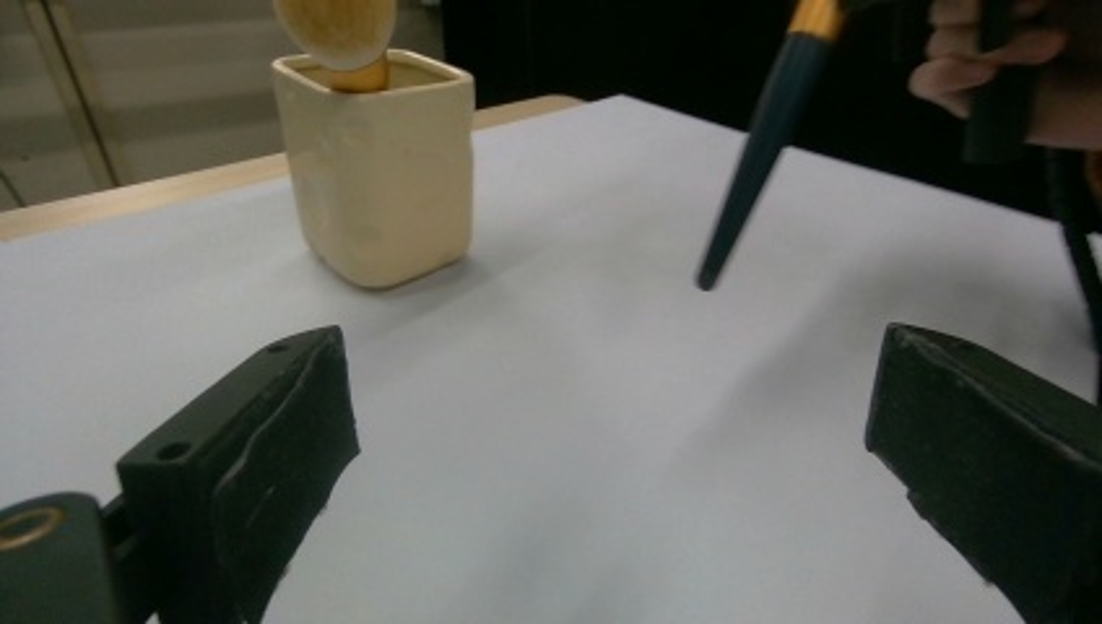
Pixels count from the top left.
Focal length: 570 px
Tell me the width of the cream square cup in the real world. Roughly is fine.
9 cm.
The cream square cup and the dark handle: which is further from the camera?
The cream square cup.
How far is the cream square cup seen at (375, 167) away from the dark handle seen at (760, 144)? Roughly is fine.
17 cm.
